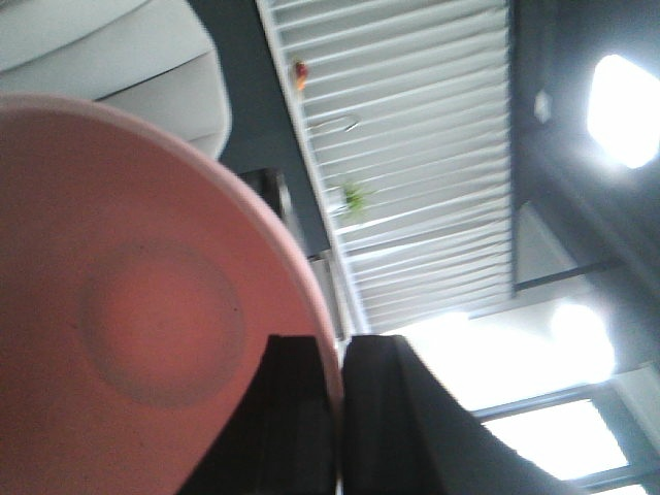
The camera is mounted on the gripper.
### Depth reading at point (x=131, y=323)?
17.6 cm

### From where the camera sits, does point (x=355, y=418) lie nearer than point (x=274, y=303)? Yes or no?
yes

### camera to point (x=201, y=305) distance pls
17.1 cm

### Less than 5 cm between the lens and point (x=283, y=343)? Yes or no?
no

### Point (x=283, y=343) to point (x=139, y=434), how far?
9.3 cm

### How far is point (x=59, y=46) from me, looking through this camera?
88.8 cm

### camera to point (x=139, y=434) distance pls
17.4 cm

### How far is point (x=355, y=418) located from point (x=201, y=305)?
9.2 cm

